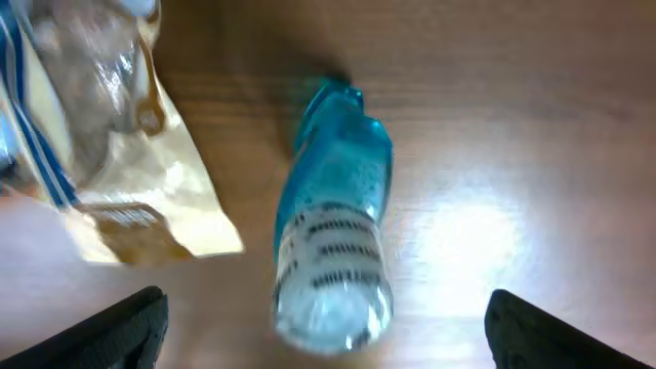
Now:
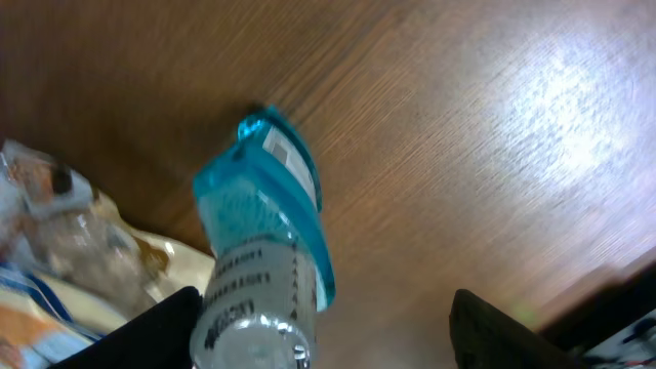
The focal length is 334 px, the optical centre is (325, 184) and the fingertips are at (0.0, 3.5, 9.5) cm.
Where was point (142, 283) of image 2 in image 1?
[112, 124]
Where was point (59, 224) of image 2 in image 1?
[91, 8]
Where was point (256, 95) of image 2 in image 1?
[353, 69]
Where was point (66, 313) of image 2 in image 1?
[20, 88]
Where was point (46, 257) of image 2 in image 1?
[37, 21]
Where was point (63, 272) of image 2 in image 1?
[42, 46]
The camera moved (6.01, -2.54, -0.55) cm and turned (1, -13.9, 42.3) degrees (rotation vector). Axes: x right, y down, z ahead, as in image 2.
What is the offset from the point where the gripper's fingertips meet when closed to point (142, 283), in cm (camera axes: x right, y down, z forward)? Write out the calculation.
Match in image 1: (112, 124)
Lens distortion: small
Corrected for the turn = (112, 124) rotated by (-1, 13.9, -42.3) degrees = (221, 250)
Parallax in x = 221 - 142 = 79 px
Pixels from centre = 221 - 325 = -104 px
Depth = (focal length × move right - pixels from centre × move ahead) / parallax = (334 × 6.01 - (-104) × (-0.55)) / 79 = (2007.34 - 57.2) / 79 = 1950.14 / 79 = 24.7 cm
Right of the camera = (x - centre x) × depth / focal length = (142 - 325) × 24.7 / 334 = -13.5 cm
Down from the camera = (y - centre y) × depth / focal length = (283 - 184) × 24.7 / 334 = 7.3 cm
Offset = (right, down, depth) - fingertips = (-13.5, 7.3, 24.7) - (0.0, 3.5, 9.5) = (-13.5, 3.8, 15.2) cm
Between the fingers? no
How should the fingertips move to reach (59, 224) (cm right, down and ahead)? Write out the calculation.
Match in image 1: (91, 8)
Lens distortion: small
Corrected for the turn = (91, 8) rotated by (-1, 13.9, -42.3) degrees = (147, 186)
Parallax in x = 147 - 59 = 88 px
Pixels from centre = 147 - 325 = -178 px
Depth = (focal length × move right - pixels from centre × move ahead) / parallax = (334 × 6.01 - (-178) × (-0.55)) / 88 = (2007.34 - 97.9) / 88 = 1909.44 / 88 = 21.7 cm
Right of the camera ≈ -17.5 cm
Down from the camera ≈ 2.7 cm
Offset = (right, down, depth) - fingertips = (-17.5, 2.7, 21.7) - (0.0, 3.5, 9.5) = (-17.5, -0.8, 12.2) cm
Between the fingers? no
